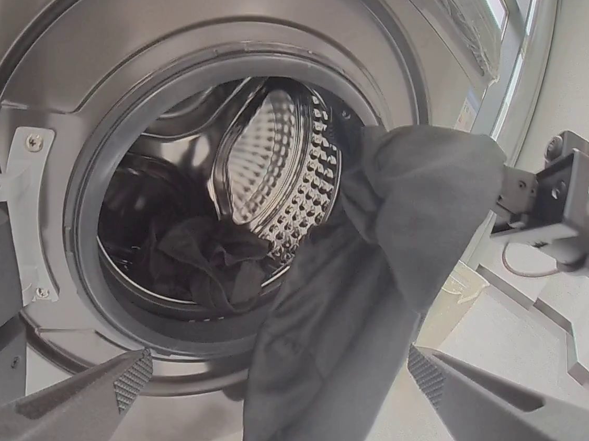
Estimate how far from the lens the cloth located at [199, 259] is. [cm] A rough figure will do.
Answer: 35
Is the cloth located at [199, 259] more than 30 centimetres wide, edge to edge? Write 1 for yes and 0 for no.
Answer: 0
